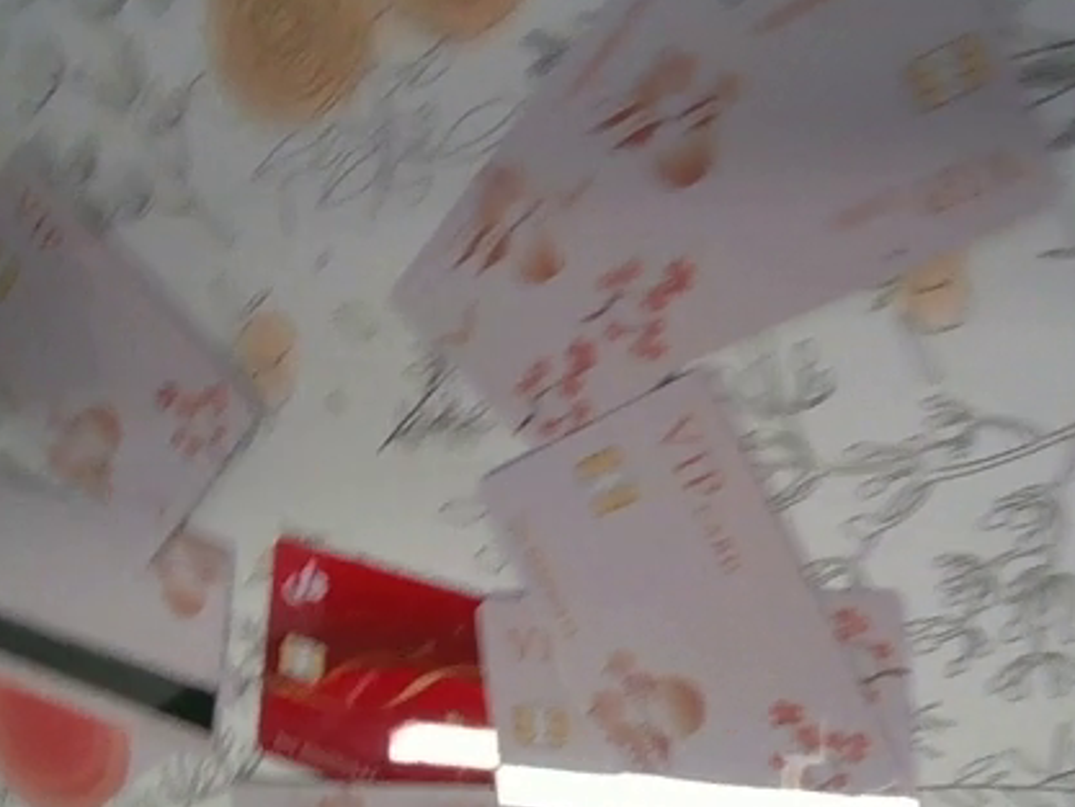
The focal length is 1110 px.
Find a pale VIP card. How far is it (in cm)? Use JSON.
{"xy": [890, 140], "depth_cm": 18.7}
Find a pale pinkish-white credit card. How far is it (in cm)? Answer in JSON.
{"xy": [707, 725], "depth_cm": 21.8}
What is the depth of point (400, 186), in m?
0.222
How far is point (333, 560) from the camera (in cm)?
24.4
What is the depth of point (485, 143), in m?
0.214
